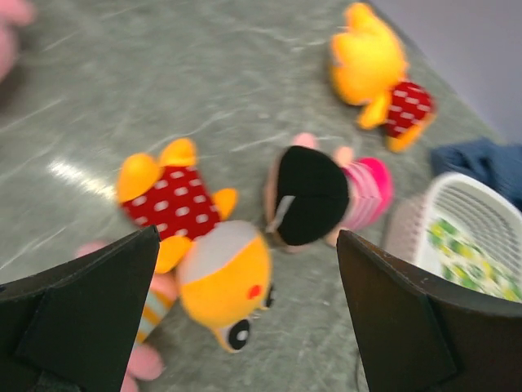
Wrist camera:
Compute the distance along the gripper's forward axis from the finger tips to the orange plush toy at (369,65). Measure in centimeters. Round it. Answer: 31 cm.
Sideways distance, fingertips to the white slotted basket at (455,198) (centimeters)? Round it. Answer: Right: 29 cm.
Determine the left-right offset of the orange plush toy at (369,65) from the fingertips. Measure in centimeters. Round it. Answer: Right: 14 cm.
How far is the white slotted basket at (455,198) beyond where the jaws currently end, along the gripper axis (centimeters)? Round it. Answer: 22 cm.
